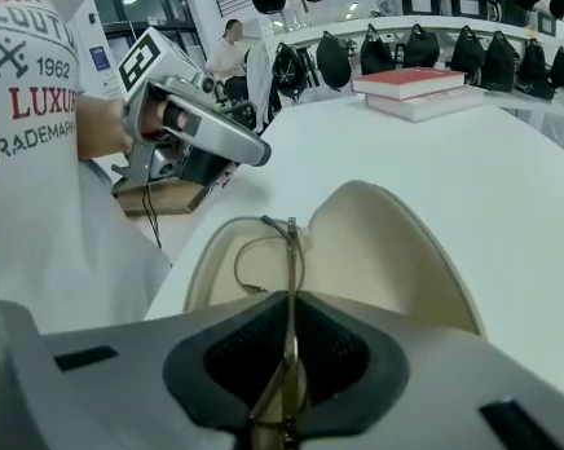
Input: Pick the nearer of the spot at (338, 135) and the spot at (208, 97).
Output: the spot at (208, 97)
Input: Taking 20in as the threshold, is the spot at (286, 210) beyond it from the camera? Write 1 for yes and 0 for no.
Output: 0
Input: How far back from the lens is the spot at (255, 190)? I need it in inches. Roughly is fine.
Output: roughly 10in
Input: I'd like to know which is nearer the camera: the spot at (207, 44) or the spot at (268, 155).
Output: the spot at (268, 155)
Input: i need the depth for the spot at (185, 106)
I need it in inches. Roughly is fine.
Output: roughly 6in
